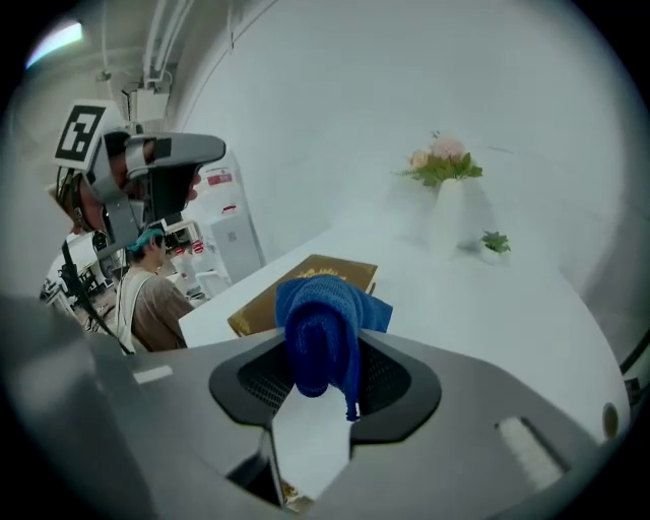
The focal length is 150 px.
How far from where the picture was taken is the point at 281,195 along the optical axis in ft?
2.461

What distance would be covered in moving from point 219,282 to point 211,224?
0.590 metres

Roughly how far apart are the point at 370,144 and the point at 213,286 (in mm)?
1545

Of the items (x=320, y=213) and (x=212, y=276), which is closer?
(x=320, y=213)

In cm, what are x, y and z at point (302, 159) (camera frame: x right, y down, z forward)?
(-10.5, -41.9, 59.9)

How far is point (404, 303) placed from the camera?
0.833ft

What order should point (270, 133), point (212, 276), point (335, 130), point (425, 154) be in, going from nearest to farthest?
point (425, 154) < point (335, 130) < point (270, 133) < point (212, 276)

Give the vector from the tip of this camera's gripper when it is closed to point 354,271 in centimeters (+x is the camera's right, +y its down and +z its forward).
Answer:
(5.9, -2.5, 16.6)

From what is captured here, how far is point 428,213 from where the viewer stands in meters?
0.428

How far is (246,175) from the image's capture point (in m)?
0.855

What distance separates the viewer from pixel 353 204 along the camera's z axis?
1.847ft

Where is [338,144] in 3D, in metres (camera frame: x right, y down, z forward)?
(0.045, -0.408, 0.488)

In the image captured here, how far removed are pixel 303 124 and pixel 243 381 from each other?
30.09 inches

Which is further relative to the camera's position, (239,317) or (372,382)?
(239,317)

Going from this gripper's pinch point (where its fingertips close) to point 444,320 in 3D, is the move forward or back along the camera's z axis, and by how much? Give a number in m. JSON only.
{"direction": "forward", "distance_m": 0.098}

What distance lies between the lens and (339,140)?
18.83 inches

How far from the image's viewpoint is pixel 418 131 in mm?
334

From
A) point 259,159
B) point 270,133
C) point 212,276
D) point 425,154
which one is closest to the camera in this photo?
point 425,154

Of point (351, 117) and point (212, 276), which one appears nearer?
point (351, 117)

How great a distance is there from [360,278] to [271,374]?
0.666ft

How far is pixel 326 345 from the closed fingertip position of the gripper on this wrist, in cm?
2.3

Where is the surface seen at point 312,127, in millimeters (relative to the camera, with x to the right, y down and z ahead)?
(-56, -515, 505)

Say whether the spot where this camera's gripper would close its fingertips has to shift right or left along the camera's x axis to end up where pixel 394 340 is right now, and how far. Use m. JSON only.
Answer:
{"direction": "right", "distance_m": 0.048}

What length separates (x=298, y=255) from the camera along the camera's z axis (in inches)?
18.11

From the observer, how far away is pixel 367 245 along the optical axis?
18.95 inches

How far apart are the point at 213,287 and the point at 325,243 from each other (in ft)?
4.202

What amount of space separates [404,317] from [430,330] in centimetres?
4.5
